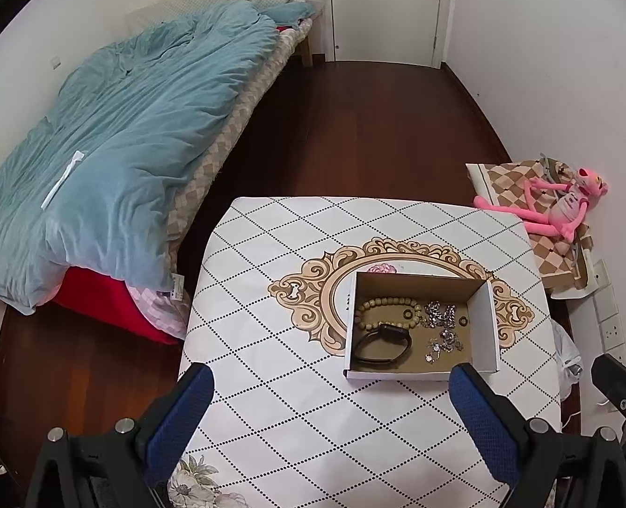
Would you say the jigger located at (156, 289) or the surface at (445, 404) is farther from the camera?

I can't find the jigger in this picture.

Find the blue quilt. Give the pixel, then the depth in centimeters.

(108, 160), 39.5 centimeters

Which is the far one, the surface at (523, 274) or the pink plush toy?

The pink plush toy is more distant.

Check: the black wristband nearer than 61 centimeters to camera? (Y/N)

Y

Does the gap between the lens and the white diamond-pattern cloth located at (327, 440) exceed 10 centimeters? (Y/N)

Y

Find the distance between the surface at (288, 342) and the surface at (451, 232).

That's roughly 31.4 centimeters.

